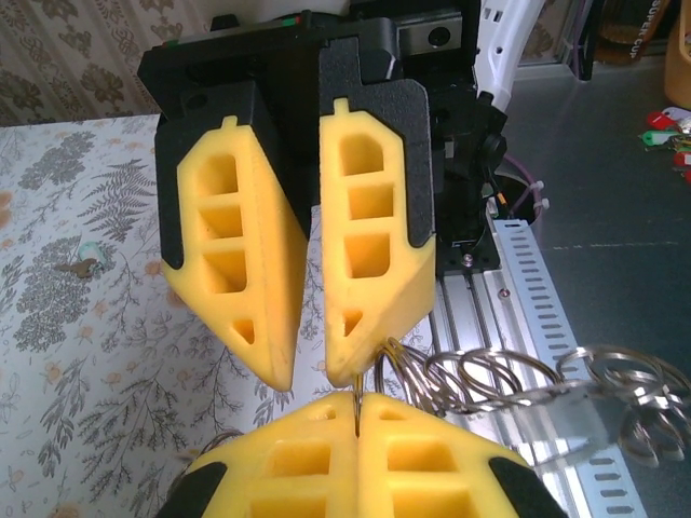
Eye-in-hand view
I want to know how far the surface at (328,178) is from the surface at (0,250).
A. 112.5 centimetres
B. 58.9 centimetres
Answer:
B
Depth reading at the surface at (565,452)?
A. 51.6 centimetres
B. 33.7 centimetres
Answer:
B
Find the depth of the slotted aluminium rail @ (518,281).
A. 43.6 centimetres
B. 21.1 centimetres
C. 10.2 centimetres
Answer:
A
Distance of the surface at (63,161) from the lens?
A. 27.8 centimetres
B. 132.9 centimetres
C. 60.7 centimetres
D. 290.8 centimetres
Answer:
C
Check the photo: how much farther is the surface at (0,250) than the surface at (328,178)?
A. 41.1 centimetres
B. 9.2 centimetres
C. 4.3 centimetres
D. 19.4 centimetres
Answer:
A
